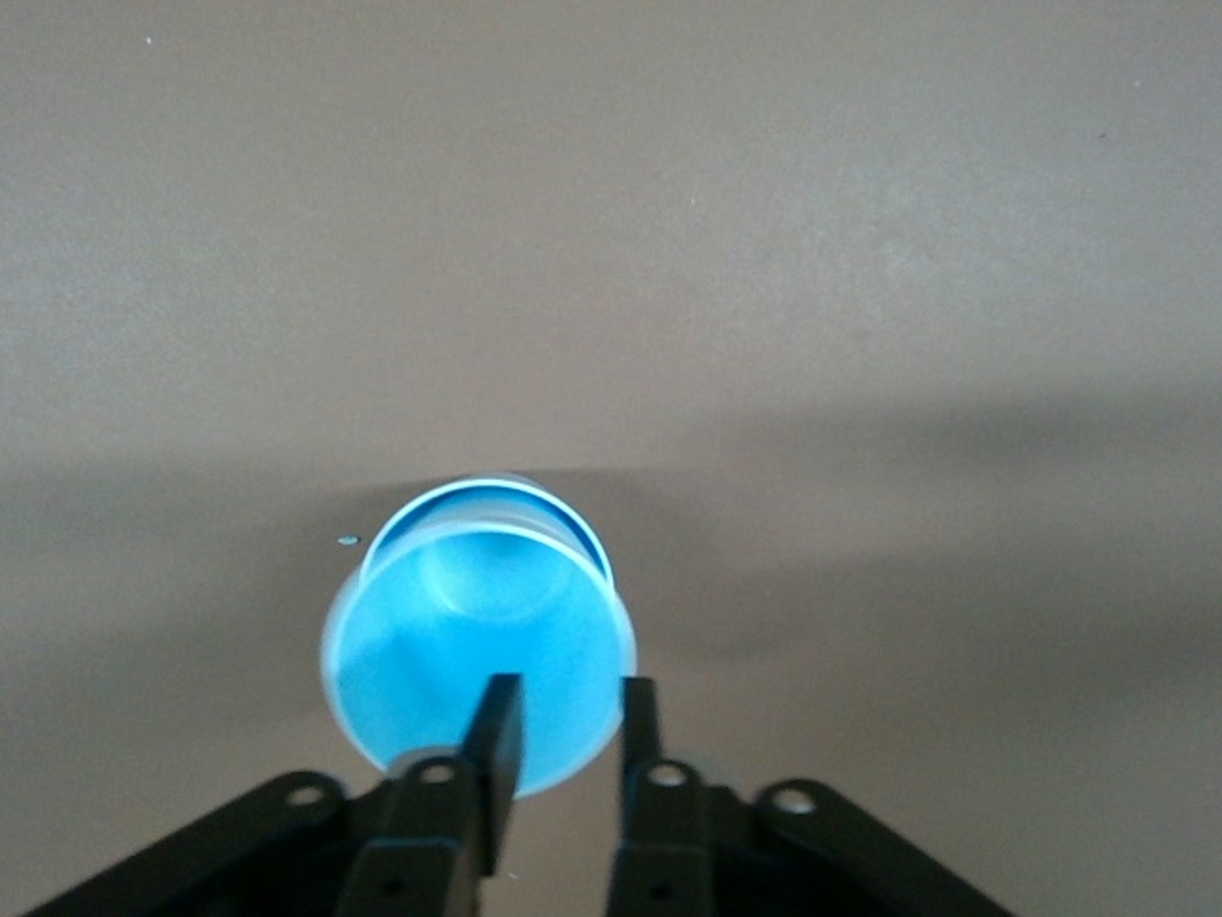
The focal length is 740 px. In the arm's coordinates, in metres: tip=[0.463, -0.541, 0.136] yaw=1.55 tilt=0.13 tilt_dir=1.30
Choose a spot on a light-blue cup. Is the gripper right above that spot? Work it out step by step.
Light-blue cup: pixel (485, 581)
Going straight down, the gripper lands at: (550, 588)
Offset right in the image ≈ -0.024 m
Offset up in the image ≈ 0.004 m
Image right, in the arm's axes = (cos(yaw), sin(yaw)) = (cos(1.55), sin(1.55)) = (0.021, 1.000)
Image up, in the arm's axes = (-sin(yaw), cos(yaw)) = (-1.000, 0.021)
Move = offset right * image right + offset up * image up = -0.024 * (0.021, 1.000) + 0.004 * (-1.000, 0.021) = (-0.005, -0.024) m
New position = tip + move = (0.463, -0.541) + (-0.005, -0.024) = (0.458, -0.565) m
Length of the move = sqrt((-0.005)^2 + (-0.024)^2) = 0.025 m
Lined up (within 0.02 m)? 0.025 >= 0.02, so no
